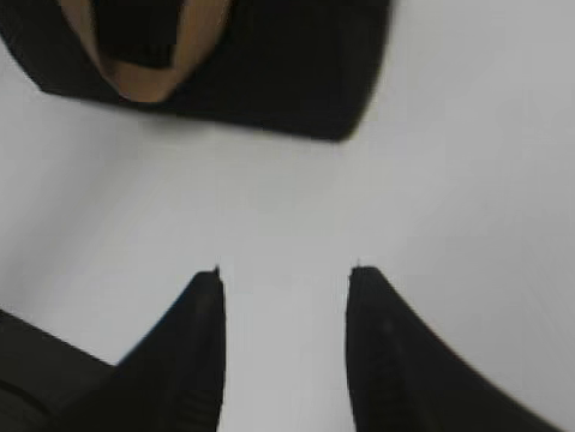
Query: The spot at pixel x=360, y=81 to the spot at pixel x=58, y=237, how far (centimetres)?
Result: 21.9
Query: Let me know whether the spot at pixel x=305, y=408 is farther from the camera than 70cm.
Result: no
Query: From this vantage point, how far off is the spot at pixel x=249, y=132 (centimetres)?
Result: 40.3
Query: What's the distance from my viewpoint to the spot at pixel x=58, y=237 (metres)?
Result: 0.386
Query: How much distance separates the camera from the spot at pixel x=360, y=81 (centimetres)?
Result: 36.6
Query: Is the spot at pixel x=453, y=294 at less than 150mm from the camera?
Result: no
